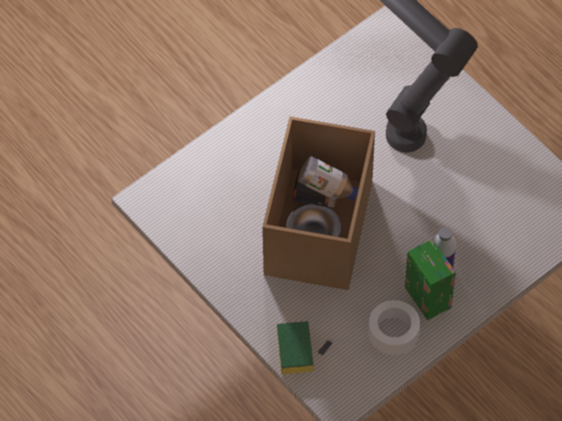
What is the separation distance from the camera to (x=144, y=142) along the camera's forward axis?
6.324m

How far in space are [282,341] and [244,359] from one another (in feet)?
2.523

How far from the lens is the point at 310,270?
17.362 feet

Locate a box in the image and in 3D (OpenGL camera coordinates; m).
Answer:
[429,279], at (0.330, -0.153, -5.156)

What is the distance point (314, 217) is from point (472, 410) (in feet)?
2.626

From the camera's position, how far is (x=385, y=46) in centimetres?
568.1

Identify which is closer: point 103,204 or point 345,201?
point 345,201

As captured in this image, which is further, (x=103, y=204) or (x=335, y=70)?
(x=103, y=204)

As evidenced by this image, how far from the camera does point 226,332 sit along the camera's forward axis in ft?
19.762

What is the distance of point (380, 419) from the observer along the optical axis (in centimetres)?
589.4

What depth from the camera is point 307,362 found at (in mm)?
5199

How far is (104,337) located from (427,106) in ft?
3.731

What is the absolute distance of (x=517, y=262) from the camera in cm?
536.9

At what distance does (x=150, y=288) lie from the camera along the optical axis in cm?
609.1

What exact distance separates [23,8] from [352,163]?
4.971 feet

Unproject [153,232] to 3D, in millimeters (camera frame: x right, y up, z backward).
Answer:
(-297, -52, -5416)

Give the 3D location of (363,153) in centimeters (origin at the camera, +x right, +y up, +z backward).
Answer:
(19.0, 13.3, -537.3)

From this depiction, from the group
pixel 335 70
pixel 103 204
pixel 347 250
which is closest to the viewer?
pixel 347 250
